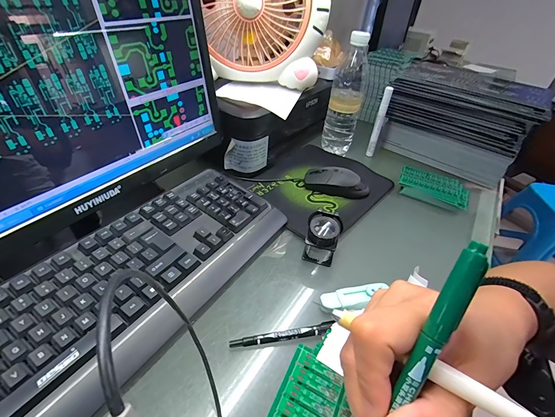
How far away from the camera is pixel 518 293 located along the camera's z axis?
23.8 centimetres

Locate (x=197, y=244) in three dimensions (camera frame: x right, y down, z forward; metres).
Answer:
(-0.099, 0.044, 0.361)

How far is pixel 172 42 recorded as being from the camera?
1.220ft

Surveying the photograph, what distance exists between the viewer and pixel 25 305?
0.272m

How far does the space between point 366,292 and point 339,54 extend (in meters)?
0.533

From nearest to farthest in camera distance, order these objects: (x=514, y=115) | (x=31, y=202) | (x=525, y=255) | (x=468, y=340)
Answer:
(x=468, y=340)
(x=31, y=202)
(x=514, y=115)
(x=525, y=255)

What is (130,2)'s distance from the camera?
0.317 m

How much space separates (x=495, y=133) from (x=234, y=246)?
0.496 m

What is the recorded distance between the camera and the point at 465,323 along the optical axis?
14.8 cm

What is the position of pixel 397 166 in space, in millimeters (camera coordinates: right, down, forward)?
(253, -89, 617)

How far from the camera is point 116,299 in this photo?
29.0cm

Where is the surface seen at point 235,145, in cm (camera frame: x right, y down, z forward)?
(-7.0, -10.6, 48.9)

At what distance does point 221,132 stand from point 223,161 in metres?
0.055

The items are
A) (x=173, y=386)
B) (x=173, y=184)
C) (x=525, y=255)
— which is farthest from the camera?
(x=525, y=255)

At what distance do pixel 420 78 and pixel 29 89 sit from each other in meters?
0.602

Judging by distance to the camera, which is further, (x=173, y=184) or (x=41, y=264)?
(x=173, y=184)

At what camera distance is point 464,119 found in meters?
0.536

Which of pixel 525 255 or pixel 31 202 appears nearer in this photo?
pixel 31 202

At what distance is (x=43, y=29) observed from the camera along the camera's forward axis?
0.863ft

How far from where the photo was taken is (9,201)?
1.667 feet

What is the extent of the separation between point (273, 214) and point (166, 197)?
0.154m

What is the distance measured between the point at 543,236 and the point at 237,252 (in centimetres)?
137.8

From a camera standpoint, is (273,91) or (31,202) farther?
(273,91)
